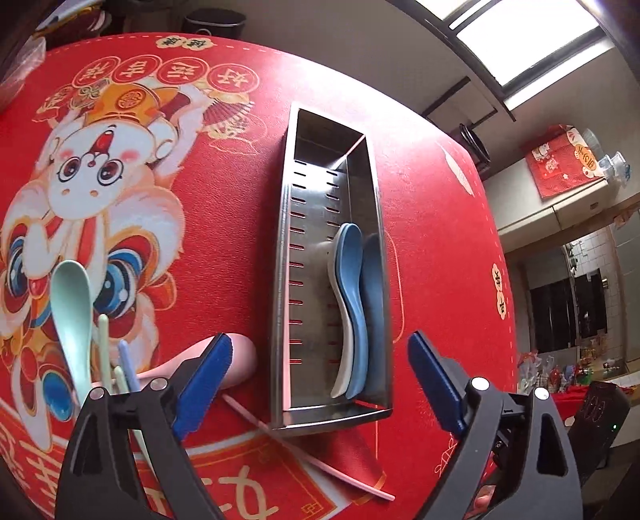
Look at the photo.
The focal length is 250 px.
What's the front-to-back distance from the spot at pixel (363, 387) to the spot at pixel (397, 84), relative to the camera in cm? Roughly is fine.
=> Approx. 78 centimeters.
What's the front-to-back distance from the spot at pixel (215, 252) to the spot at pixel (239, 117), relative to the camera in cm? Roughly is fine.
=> Approx. 5 centimeters.
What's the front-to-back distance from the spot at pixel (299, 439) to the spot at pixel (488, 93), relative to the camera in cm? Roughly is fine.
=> Approx. 73 centimeters.
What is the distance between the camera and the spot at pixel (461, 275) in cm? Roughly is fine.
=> Approx. 33 centimeters.
